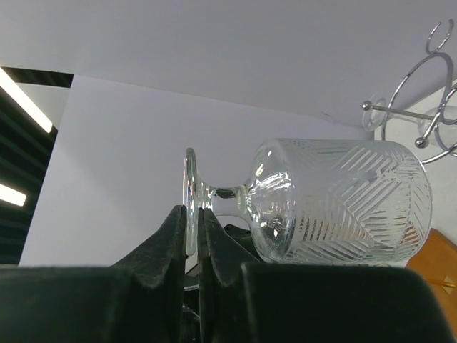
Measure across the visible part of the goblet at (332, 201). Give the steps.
Actual size ≈ 12.2 cm
Edges: (184, 198), (431, 204)
Size in pixels = √((431 − 184)² + (204 − 198)²) = 247 px
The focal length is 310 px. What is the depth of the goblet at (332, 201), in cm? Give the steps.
Depth = focal length × actual size ÷ size in pixels = 310 × 12.2 ÷ 247 = 15.3 cm
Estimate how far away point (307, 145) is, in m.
0.166
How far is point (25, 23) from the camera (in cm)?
72.5
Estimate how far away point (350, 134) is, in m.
0.960
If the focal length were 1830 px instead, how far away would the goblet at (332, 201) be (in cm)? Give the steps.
Depth = focal length × actual size ÷ size in pixels = 1830 × 12.2 ÷ 247 = 90.4 cm
